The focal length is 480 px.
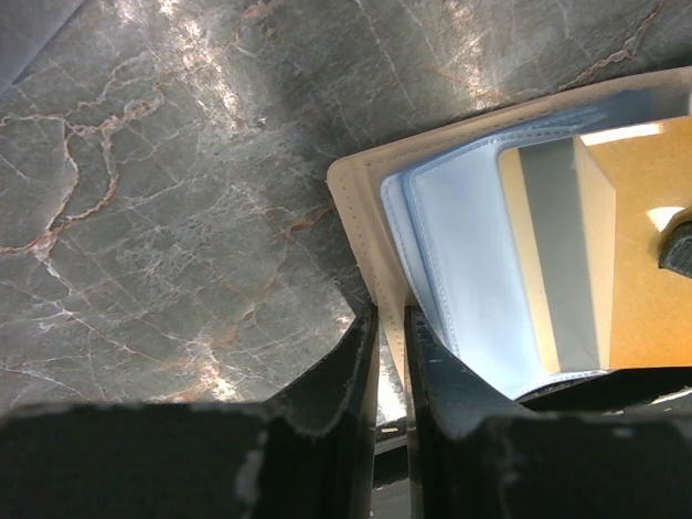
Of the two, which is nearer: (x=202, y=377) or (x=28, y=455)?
(x=28, y=455)

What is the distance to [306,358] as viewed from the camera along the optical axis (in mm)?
160

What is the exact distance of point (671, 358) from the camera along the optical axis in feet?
0.429

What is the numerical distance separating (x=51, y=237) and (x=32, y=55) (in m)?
0.046

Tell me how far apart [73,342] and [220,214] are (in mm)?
65

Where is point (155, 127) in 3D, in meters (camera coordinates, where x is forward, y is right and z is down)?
(0.117, -0.044, -0.031)

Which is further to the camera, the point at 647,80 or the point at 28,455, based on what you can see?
the point at 647,80

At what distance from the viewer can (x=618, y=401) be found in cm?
18.1

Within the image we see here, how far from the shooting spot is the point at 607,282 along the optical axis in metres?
0.125

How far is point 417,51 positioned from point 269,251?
0.065 meters

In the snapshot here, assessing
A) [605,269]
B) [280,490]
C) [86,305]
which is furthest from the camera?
[86,305]

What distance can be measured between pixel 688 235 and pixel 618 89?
4.0 cm

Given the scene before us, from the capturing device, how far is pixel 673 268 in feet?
0.367

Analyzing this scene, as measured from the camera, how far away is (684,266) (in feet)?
0.360

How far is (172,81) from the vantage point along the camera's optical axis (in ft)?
0.366

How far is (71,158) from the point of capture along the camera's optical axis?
12.1cm

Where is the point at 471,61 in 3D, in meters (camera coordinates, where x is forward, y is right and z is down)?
(0.110, 0.030, -0.047)
